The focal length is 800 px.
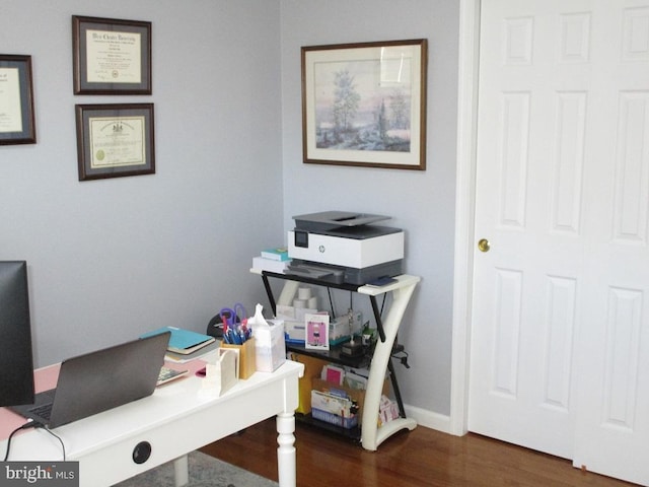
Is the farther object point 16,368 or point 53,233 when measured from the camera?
point 53,233

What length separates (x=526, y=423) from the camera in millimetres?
3668

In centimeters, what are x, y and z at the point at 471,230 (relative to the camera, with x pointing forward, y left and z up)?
(370, -68, 6)

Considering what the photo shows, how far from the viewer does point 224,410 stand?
2.41 metres

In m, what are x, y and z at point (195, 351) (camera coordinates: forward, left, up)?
(2.77, 0.45, -0.37)

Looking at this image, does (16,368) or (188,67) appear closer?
(16,368)

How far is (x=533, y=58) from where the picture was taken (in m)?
3.42

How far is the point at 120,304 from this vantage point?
3625mm

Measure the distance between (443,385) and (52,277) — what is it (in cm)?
188

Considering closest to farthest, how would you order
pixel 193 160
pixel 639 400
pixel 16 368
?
pixel 16 368, pixel 639 400, pixel 193 160

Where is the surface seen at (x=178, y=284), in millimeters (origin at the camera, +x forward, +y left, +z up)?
(3893, 711, -201)

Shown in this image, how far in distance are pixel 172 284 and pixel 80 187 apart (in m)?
0.70

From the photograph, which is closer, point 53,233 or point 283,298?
point 53,233

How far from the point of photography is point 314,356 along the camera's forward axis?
3783 mm

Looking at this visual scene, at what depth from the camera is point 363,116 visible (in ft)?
13.0

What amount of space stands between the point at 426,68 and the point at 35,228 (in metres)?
1.86

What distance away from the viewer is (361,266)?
3.57 metres

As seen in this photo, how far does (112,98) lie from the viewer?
350 centimetres

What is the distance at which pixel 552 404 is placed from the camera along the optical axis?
358 cm

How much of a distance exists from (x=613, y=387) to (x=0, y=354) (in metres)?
2.46

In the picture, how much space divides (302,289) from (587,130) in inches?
62.4

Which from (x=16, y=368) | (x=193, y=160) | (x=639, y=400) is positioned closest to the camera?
(x=16, y=368)

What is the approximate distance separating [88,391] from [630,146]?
2270 millimetres
